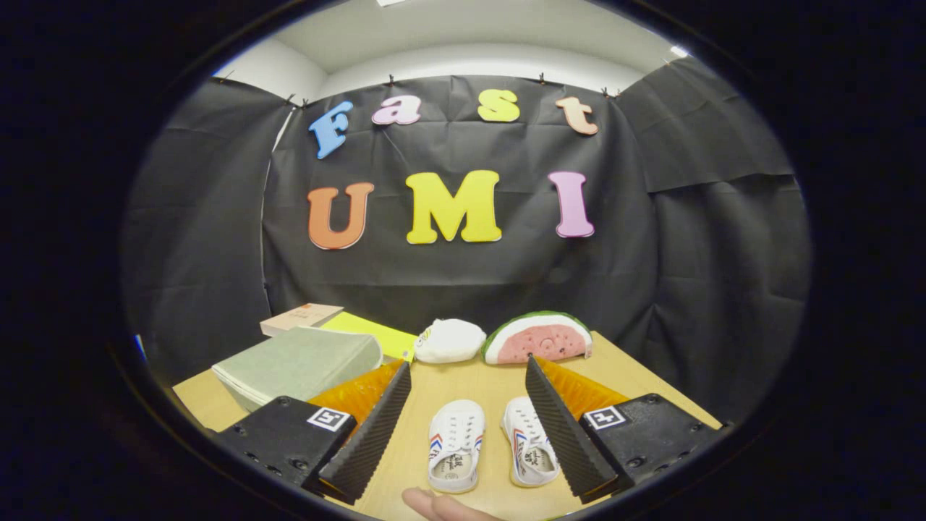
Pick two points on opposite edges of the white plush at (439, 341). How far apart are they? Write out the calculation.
Actual size ≈ 16.9 cm
Edge pixels: (413, 343), (486, 339)
Size in pixels = sqrt((486 - 413)^2 + (343 - 339)^2) = 73 px
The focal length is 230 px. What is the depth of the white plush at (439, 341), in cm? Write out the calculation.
Distance = focal length * actual size / size in pixels = 230 * 16.9 / 73 = 53.2 cm
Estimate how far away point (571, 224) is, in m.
0.728
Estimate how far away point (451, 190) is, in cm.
71.8
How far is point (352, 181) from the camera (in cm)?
70.5
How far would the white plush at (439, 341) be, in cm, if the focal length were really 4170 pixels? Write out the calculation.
Distance = focal length * actual size / size in pixels = 4170 * 16.9 / 73 = 965.4 cm
